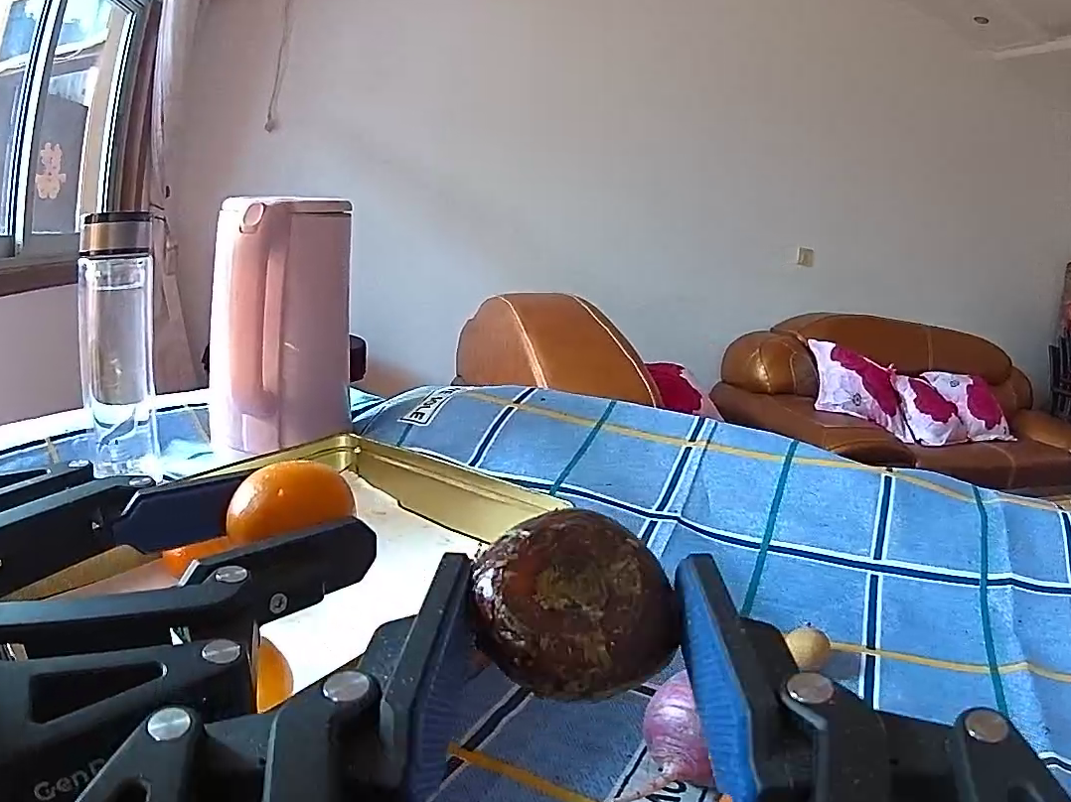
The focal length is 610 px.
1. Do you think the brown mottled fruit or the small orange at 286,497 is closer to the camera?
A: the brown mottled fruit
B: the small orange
A: the brown mottled fruit
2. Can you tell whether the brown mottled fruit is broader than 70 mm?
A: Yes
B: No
B: No
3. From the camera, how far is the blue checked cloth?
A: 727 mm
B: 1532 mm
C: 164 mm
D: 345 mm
D: 345 mm
